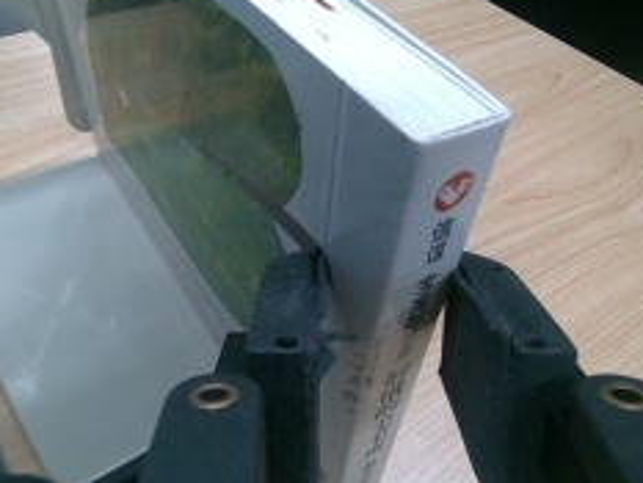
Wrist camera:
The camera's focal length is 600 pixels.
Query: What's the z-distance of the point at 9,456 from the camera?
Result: 16.5 cm.
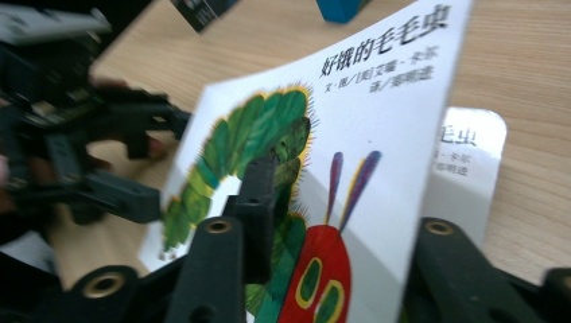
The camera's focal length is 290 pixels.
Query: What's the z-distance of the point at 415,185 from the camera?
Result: 6.4 cm.
